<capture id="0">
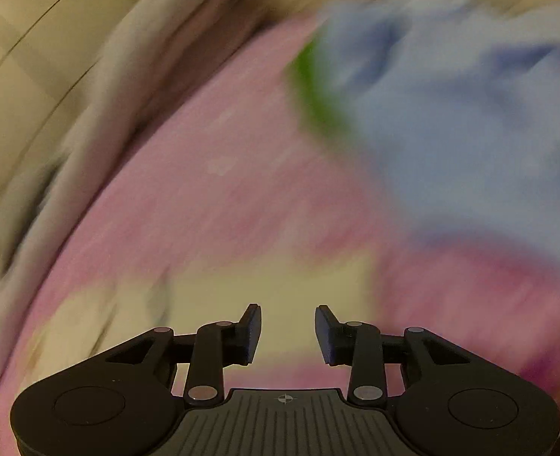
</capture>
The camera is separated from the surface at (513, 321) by 13.8 cm.
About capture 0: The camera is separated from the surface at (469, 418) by 3.9 cm.
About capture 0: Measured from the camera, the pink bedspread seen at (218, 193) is 34.5 cm away.
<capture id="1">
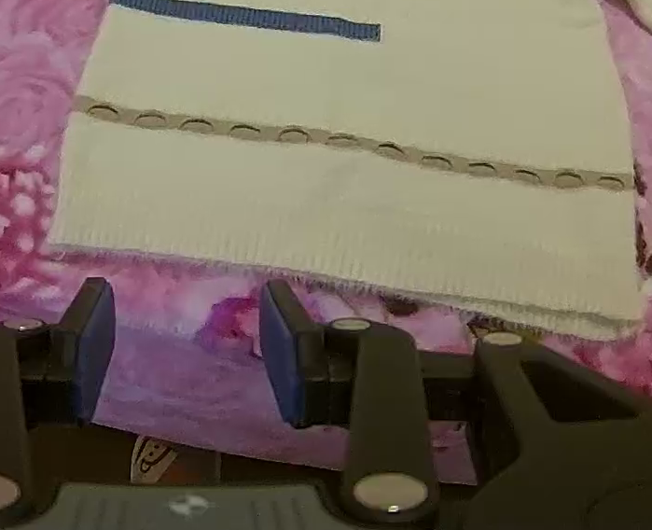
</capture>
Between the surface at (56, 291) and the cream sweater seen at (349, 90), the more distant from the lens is the cream sweater seen at (349, 90).
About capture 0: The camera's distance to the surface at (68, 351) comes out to 36.4 cm.
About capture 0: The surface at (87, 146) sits 50.8 cm from the camera.
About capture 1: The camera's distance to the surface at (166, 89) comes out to 49.5 cm.
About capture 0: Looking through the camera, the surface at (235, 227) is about 30.4 cm away.
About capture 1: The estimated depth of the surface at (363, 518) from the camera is 6.7 cm.
